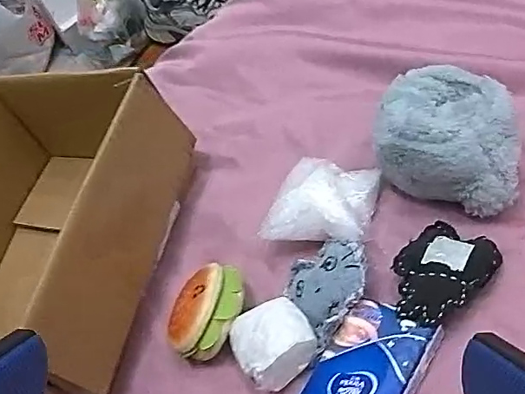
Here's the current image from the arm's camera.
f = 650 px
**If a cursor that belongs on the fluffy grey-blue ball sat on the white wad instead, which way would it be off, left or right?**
left

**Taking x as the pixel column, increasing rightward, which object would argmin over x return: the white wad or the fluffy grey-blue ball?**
the white wad

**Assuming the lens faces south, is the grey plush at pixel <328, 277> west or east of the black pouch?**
east

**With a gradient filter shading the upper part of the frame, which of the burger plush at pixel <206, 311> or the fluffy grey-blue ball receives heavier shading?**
the fluffy grey-blue ball

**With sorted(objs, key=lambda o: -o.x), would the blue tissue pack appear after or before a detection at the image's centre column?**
before

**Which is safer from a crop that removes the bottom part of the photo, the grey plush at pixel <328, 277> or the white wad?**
the grey plush

